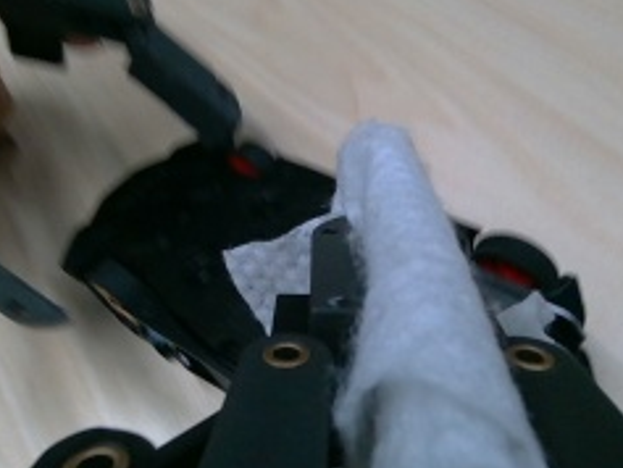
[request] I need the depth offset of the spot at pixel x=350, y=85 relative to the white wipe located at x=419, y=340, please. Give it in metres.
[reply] The additional distance from the camera to the spot at pixel x=350, y=85, beyond the white wipe located at x=419, y=340, is 0.16 metres.
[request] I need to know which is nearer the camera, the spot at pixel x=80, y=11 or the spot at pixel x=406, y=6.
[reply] Checking the spot at pixel x=80, y=11 against the spot at pixel x=406, y=6, the one with less depth is the spot at pixel x=80, y=11.
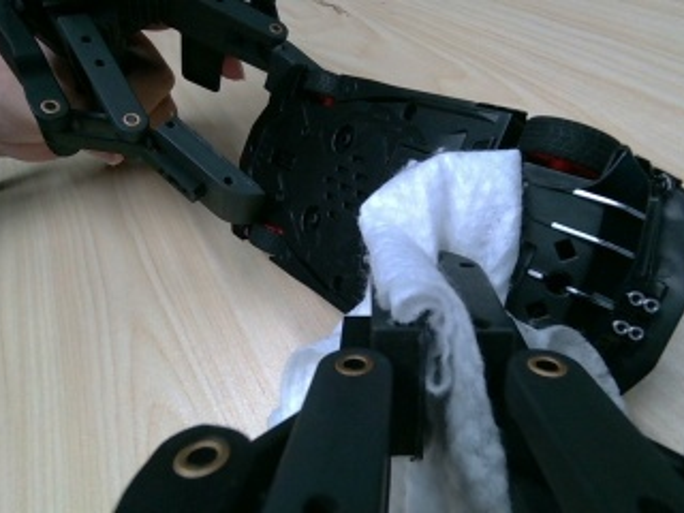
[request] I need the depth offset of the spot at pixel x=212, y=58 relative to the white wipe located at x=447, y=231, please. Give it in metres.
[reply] The additional distance from the camera to the spot at pixel x=212, y=58, beyond the white wipe located at x=447, y=231, is 0.11 metres.
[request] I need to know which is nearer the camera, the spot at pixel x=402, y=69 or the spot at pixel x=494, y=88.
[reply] Checking the spot at pixel x=402, y=69 against the spot at pixel x=494, y=88, the one with less depth is the spot at pixel x=494, y=88.
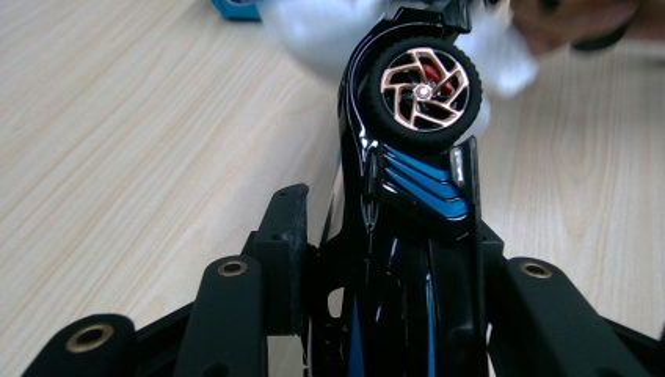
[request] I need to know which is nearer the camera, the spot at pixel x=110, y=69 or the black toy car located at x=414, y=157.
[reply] Checking the spot at pixel x=110, y=69 against the black toy car located at x=414, y=157, the one with less depth is the black toy car located at x=414, y=157.
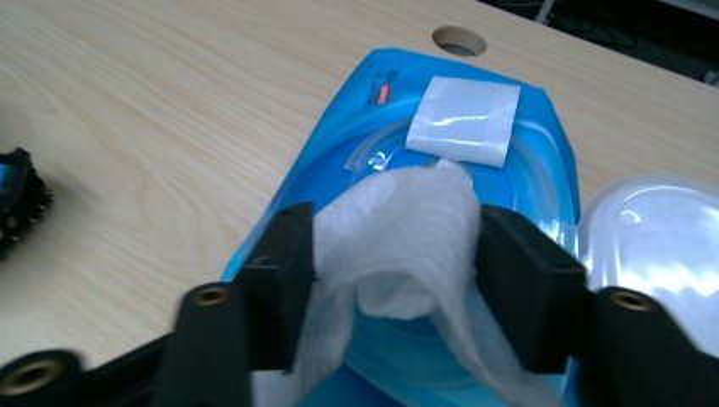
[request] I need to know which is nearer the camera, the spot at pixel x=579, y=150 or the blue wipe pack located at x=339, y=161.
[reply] Checking the spot at pixel x=579, y=150 against the blue wipe pack located at x=339, y=161, the one with less depth is the blue wipe pack located at x=339, y=161.
